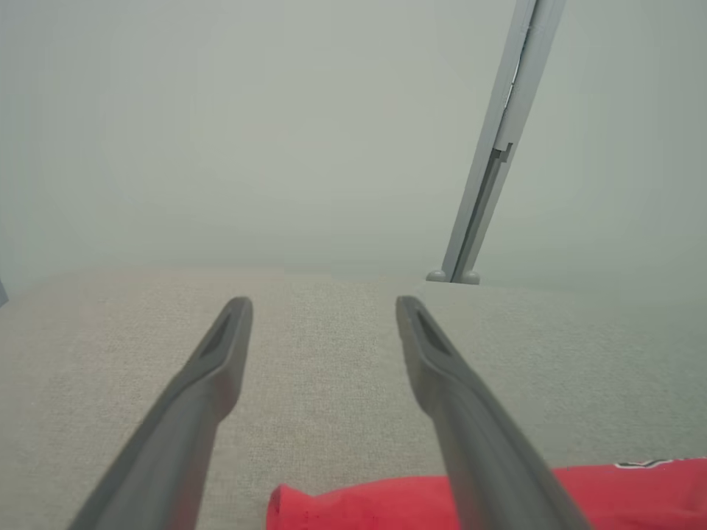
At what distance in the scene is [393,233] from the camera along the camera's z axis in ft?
2.378

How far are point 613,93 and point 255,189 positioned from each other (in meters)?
0.643

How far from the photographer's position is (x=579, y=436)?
0.851 feet

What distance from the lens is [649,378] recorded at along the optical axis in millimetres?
329

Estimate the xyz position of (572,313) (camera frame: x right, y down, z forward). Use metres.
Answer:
(0.251, 0.056, 0.422)

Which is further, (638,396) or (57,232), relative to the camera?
(57,232)

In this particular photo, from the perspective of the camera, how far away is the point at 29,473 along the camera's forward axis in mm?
189

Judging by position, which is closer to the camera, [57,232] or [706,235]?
[57,232]

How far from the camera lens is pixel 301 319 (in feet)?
1.153

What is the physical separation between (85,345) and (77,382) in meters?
0.046

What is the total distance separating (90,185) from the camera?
0.635 meters

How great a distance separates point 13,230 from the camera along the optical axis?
0.662 metres

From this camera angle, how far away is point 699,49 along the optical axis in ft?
1.987

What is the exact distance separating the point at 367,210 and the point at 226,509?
57.4cm

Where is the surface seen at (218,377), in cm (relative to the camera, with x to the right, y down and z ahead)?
(-2.9, 2.5, 7.5)

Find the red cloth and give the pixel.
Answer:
[641, 489]

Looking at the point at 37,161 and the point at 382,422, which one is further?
the point at 37,161

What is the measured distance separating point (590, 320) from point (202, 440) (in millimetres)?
455
